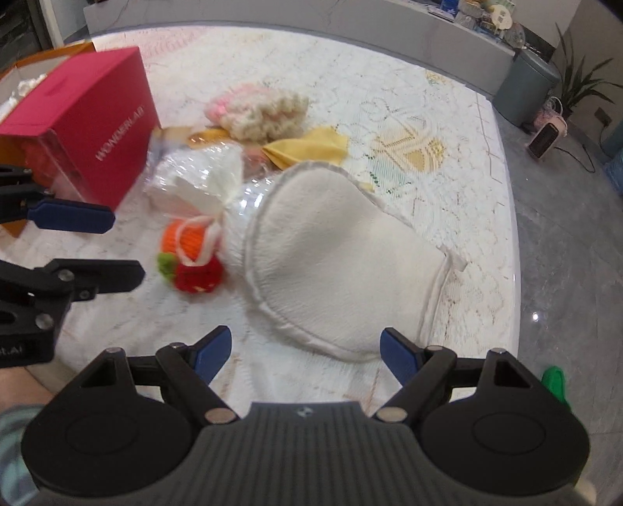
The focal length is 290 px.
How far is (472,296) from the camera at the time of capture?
219 mm

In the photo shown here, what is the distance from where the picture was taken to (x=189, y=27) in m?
0.406

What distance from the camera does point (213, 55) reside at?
0.346 meters

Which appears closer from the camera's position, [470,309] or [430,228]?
[470,309]

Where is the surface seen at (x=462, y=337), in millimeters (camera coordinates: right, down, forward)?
(121, 59, 204)

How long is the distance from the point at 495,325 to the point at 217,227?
0.232 m

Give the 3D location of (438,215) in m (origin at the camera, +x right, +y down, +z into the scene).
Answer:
(0.119, -0.045, 0.251)

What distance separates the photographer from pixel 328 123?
287 millimetres

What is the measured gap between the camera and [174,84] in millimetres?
307

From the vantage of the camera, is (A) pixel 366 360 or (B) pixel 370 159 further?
(B) pixel 370 159

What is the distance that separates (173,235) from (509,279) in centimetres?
28.6

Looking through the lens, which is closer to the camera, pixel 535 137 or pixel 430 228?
pixel 430 228

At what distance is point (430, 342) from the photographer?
0.659ft

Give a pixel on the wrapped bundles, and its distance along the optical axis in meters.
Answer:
[194,174], 0.175 meters

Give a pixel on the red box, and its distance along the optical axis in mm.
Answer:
(89, 128), 153 mm

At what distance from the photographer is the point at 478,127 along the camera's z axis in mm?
329

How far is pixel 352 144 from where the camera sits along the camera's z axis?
0.277m

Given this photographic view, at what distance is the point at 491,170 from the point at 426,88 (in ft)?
0.550

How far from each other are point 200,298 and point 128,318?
0.062 metres
